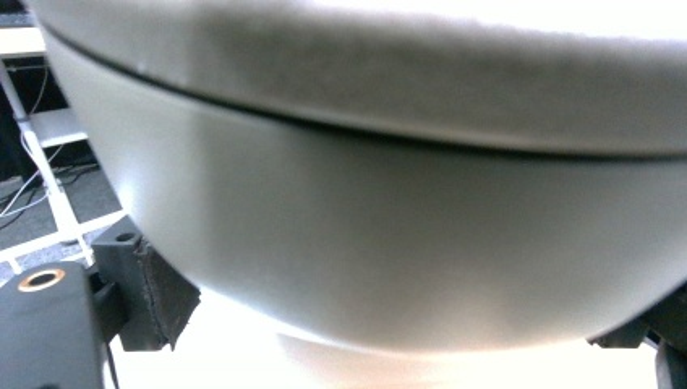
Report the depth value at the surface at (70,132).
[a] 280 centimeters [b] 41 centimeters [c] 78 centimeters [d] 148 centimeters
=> [d] 148 centimeters
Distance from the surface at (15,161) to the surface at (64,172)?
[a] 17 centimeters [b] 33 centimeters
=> [a] 17 centimeters
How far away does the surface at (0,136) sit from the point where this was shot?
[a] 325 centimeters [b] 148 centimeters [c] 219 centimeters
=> [b] 148 centimeters
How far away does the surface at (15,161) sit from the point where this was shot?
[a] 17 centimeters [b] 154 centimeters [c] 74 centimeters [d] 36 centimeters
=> [b] 154 centimeters
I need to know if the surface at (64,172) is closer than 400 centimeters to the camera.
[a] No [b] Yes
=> [b] Yes
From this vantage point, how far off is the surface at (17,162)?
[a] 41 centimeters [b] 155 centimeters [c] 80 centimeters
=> [b] 155 centimeters
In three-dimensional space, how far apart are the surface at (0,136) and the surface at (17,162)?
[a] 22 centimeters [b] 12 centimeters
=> [b] 12 centimeters
